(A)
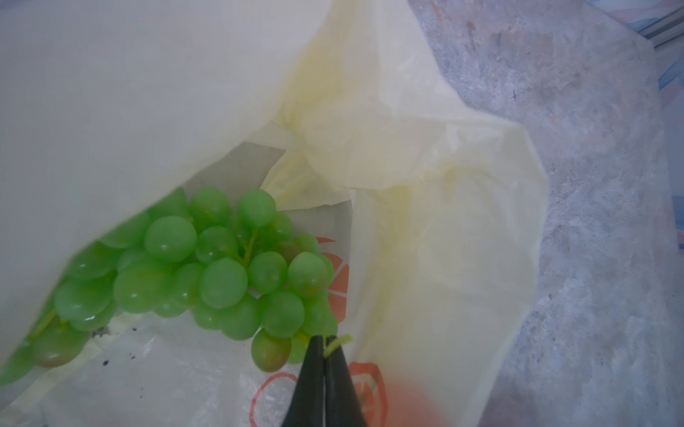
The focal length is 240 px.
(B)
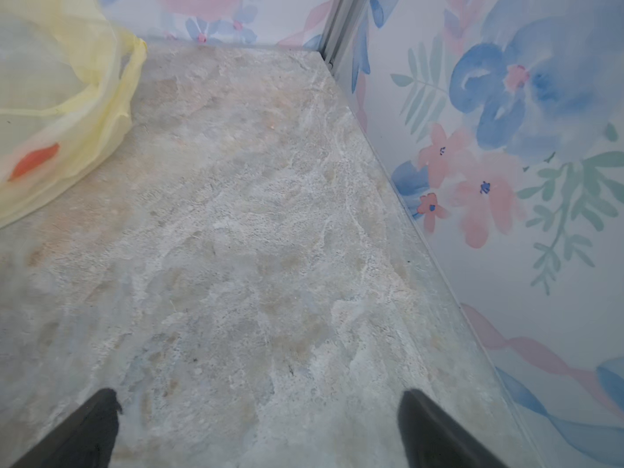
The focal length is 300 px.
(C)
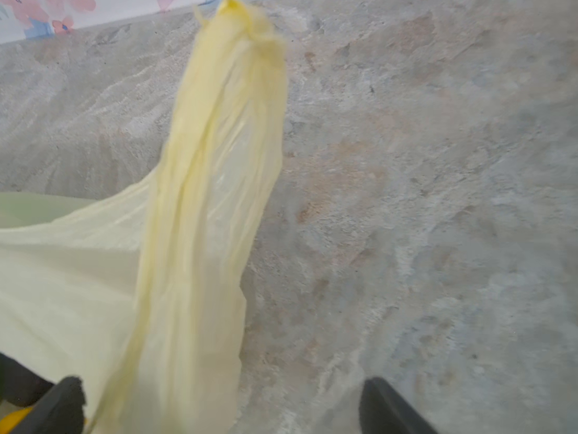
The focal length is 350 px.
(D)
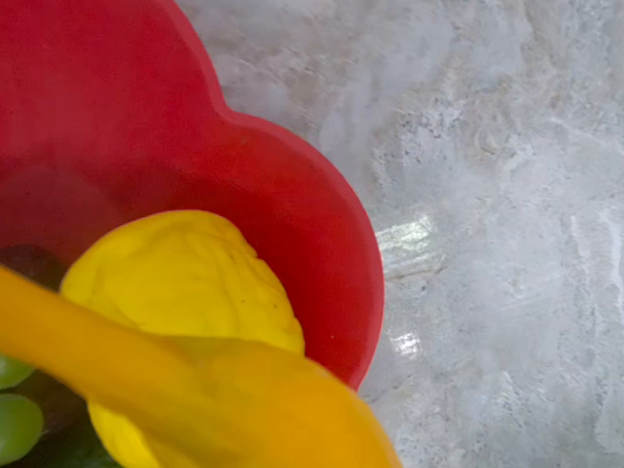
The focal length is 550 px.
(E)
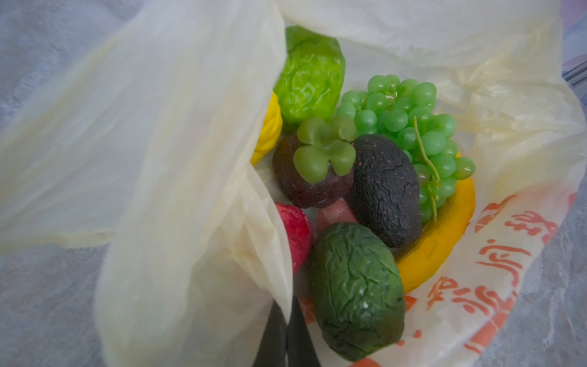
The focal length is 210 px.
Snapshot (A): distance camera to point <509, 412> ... 0.212 meters.
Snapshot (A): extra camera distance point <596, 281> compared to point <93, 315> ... 0.158 meters.
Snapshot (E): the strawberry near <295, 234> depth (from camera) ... 0.118 meters.
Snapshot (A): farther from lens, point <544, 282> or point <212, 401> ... Point <544, 282>.
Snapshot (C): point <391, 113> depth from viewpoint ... 0.366 meters.
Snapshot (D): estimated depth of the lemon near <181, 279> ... 0.152 meters.
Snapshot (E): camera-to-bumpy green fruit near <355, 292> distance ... 0.097 meters.
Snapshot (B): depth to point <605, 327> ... 0.289 meters.
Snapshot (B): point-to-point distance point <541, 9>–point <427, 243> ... 0.240 meters.
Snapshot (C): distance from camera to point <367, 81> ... 0.384 meters.
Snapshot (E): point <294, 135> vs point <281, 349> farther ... Point <294, 135>.
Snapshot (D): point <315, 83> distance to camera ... 0.207 meters.
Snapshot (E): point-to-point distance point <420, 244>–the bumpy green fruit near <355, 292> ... 0.077 meters.
